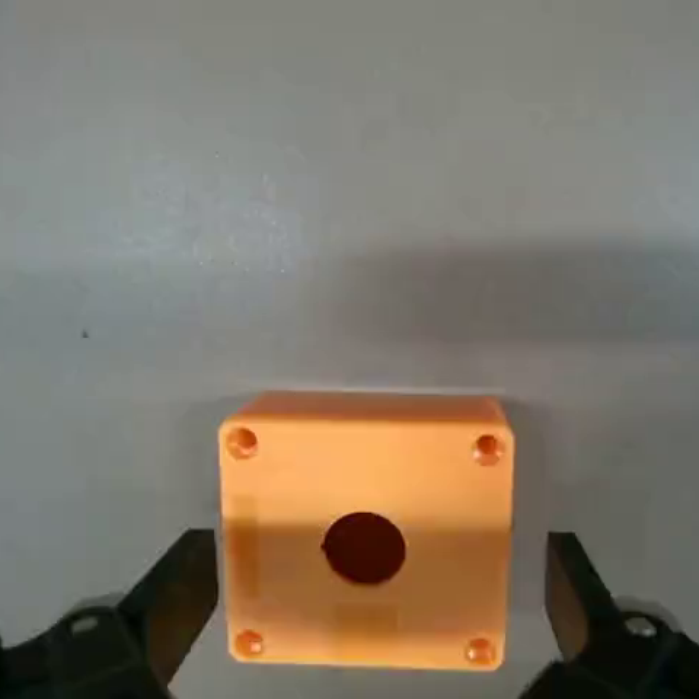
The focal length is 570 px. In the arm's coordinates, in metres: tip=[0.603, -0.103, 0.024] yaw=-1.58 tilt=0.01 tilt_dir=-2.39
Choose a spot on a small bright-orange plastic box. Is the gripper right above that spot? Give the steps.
Small bright-orange plastic box: pixel (441, 584)
Going straight down, the gripper lands at: (384, 540)
Gap right in the image ≈ 0.016 m
Gap up in the image ≈ -0.010 m
Image right, in the arm's axes = (cos(yaw), sin(yaw)) = (cos(-1.58), sin(-1.58)) = (-0.009, -1.000)
Image up, in the arm's axes = (-sin(yaw), cos(yaw)) = (1.000, -0.009)
Move = gap right × image right + gap up × image up = 0.016 × (-0.009, -1.000) + (-0.010) × (1.000, -0.009) = (-0.010, -0.016) m
New position = tip + move = (0.603, -0.103) + (-0.010, -0.016) = (0.593, -0.119) m
Distance to move = √((-0.010)² + (-0.016)²) = 0.019 m
Lined up (within 0.02 m)? 0.019 < 0.02, so yes
